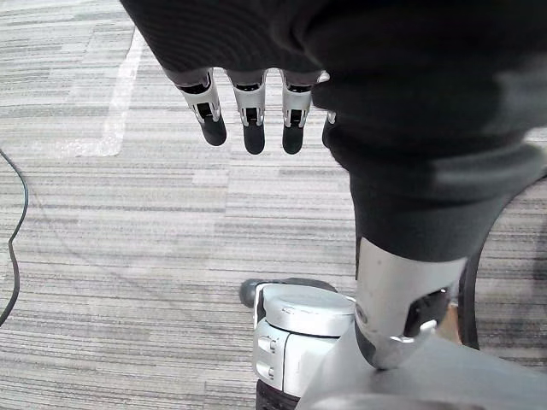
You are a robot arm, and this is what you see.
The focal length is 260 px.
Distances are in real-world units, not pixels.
**Measure how far the point at 532,396 and the point at 361,268 are from each other.**
85 millimetres.

**Now find how far the point at 265,247 is from the point at 524,222.**
540 millimetres.

**Between the point at 265,247 and the point at 361,268, which is further from where the shot was taken?**
The point at 265,247.

**What is the depth value of the point at 532,396?**
92 millimetres.

**Guess how far the point at 233,348 is from the lens.**
497 millimetres.

**I'd like to know which is nearer the camera: the point at 524,222 or the point at 61,140.**
The point at 524,222.

